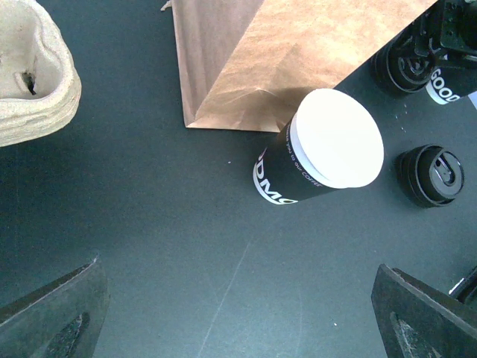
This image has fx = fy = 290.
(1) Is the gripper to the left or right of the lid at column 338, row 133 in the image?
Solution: Left.
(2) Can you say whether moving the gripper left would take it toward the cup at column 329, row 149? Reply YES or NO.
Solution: NO.
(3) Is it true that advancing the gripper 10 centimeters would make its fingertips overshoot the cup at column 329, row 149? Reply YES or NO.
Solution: NO.
